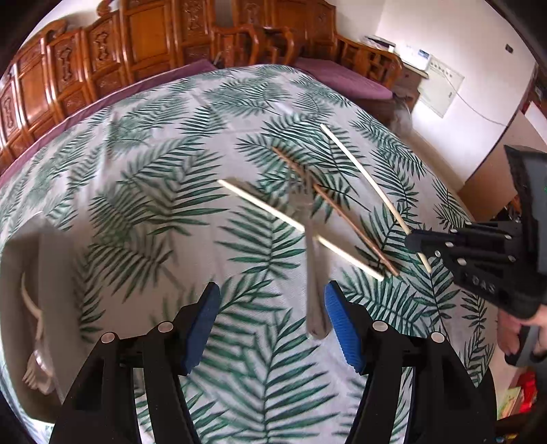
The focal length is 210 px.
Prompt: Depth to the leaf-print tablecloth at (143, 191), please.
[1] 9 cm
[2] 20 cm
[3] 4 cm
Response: 2

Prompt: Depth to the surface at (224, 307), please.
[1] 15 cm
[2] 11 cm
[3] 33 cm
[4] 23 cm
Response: 1

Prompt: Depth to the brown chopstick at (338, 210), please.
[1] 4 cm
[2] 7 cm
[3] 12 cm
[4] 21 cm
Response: 4

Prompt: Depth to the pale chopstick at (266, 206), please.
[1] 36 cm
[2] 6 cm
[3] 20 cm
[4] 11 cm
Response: 3

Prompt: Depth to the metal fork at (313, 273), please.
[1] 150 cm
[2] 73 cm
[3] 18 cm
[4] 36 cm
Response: 3

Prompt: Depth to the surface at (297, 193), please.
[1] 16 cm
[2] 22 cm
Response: 2

